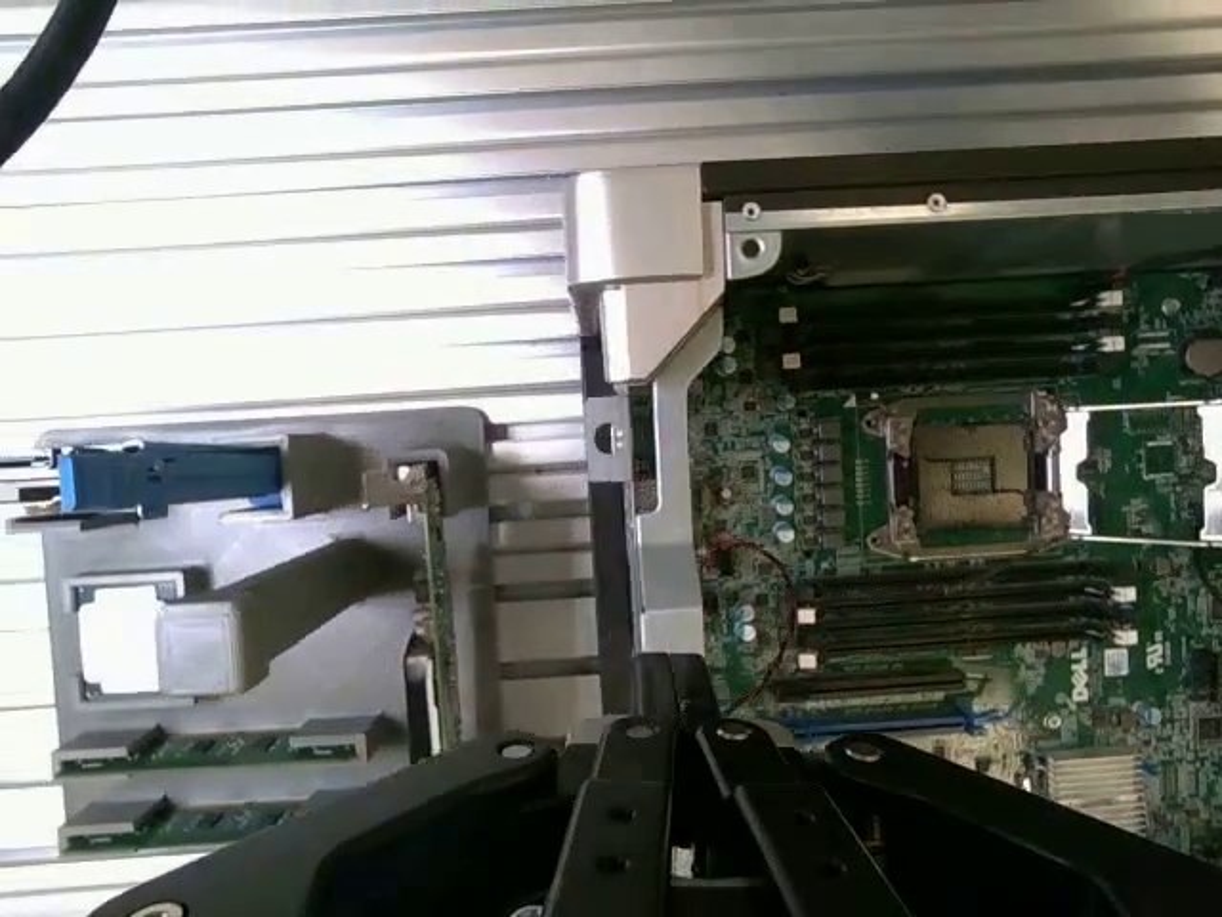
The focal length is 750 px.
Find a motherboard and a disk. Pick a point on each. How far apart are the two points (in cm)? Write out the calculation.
Motherboard: pixel (957, 476), depth ≈ 35.5 cm
Disk: pixel (172, 476), depth ≈ 25.0 cm
Offset across the image ≈ 31.2 cm
Depth offset = 35.5 − 25.0 = 10.5 cm
Distance = √(offset across the image² + depth offset²) = √(31.2² + 10.5²) = 32.9 cm
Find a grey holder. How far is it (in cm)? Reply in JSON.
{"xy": [308, 593], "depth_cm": 29.3}
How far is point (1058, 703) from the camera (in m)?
0.363
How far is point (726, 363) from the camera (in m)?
0.347
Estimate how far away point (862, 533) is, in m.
0.356
